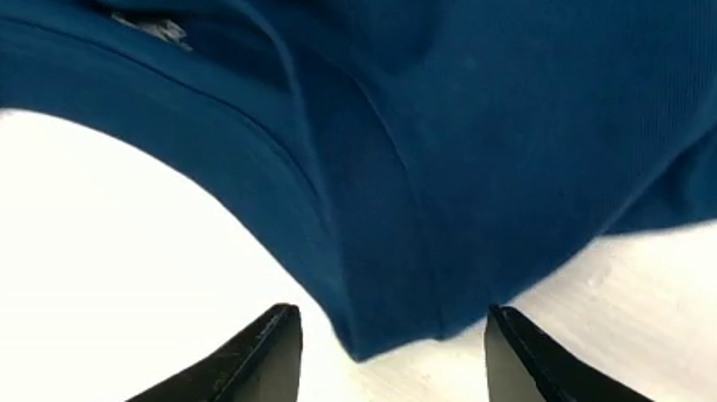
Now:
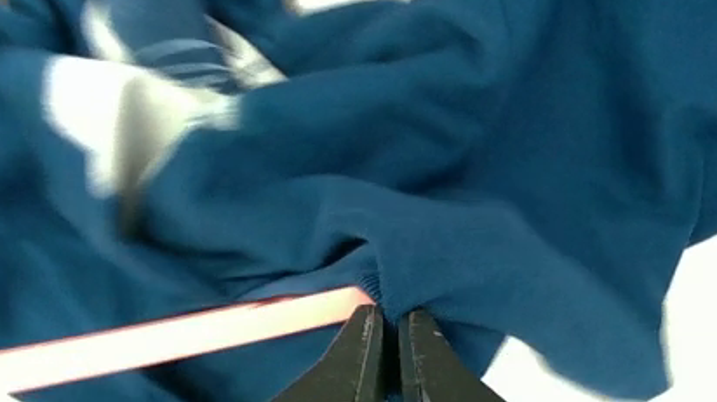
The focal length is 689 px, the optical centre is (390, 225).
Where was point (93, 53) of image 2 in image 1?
out of view
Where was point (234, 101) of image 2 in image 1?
out of view
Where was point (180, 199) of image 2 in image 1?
out of view
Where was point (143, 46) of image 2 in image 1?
out of view
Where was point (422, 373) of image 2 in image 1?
on the gripper
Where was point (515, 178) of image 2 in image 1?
out of view
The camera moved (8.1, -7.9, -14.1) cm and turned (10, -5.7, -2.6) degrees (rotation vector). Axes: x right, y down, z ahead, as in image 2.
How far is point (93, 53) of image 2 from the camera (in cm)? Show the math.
Match in image 1: out of view, so can't triangulate
Estimated depth ≈ 26.4 cm
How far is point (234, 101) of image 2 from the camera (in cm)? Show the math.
Match in image 1: out of view, so can't triangulate
Estimated depth ≈ 23.7 cm
